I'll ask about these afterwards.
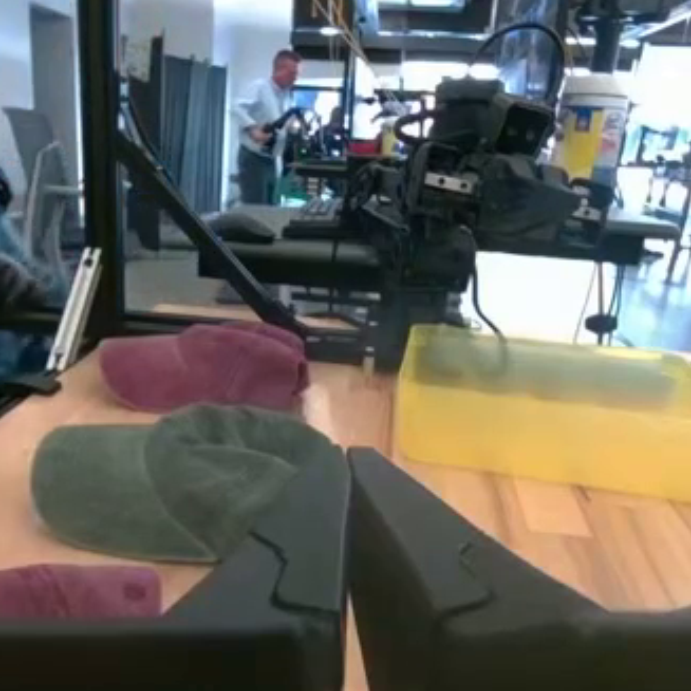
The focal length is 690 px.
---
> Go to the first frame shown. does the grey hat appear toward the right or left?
Left.
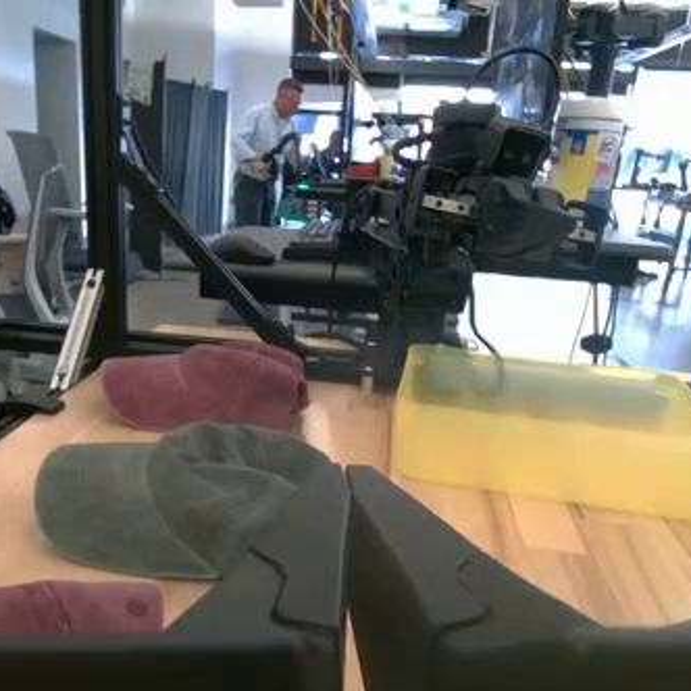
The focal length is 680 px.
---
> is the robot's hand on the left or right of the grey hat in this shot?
Right.
